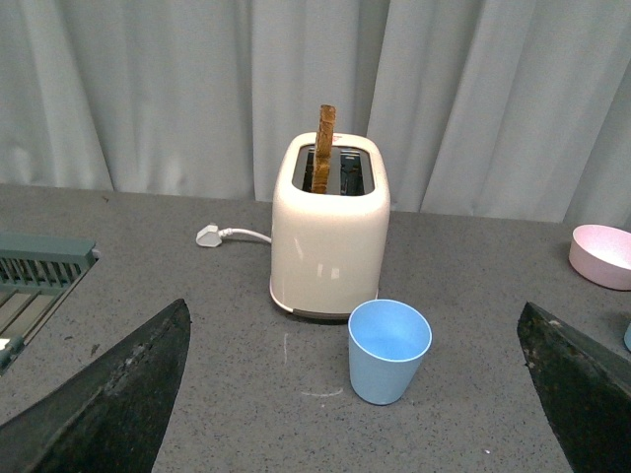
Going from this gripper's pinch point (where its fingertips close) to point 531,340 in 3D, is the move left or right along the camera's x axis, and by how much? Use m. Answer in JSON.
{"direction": "right", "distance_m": 0.041}

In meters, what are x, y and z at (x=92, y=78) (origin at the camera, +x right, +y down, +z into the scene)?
(-0.366, -0.269, 0.640)

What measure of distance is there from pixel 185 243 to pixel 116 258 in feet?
0.33

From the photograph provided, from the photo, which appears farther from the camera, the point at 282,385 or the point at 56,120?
the point at 56,120

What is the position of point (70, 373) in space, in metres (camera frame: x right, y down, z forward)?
(-0.255, 0.138, 0.407)

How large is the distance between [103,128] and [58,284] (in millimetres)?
281

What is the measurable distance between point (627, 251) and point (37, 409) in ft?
2.57

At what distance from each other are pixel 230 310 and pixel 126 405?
0.43 meters

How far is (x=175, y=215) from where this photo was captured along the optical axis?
0.68 meters

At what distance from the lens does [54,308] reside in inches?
18.97

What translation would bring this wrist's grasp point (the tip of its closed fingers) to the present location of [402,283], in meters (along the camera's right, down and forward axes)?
(0.113, 0.040, 0.454)

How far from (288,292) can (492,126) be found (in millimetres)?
421

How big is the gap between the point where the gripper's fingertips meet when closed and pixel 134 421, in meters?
0.06

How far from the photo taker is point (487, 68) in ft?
1.86

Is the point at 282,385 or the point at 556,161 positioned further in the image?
the point at 556,161

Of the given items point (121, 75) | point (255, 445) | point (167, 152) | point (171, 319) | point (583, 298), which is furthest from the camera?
point (167, 152)

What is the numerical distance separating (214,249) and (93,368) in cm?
53.8

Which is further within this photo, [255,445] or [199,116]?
[199,116]

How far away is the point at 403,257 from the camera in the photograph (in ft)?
2.00

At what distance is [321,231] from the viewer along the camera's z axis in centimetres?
40.8

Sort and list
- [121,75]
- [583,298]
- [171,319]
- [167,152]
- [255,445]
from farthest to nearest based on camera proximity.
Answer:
1. [167,152]
2. [121,75]
3. [583,298]
4. [255,445]
5. [171,319]

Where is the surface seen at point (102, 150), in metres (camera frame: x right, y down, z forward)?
(-0.389, -0.168, 0.714)

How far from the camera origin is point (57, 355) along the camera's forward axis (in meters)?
0.42

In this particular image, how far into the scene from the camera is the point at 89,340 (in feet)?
1.46

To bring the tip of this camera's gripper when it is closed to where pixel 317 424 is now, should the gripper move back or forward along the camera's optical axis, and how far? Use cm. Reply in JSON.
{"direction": "forward", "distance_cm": 27.2}

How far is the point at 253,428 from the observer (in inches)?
14.42

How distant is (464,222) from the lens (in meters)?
0.71
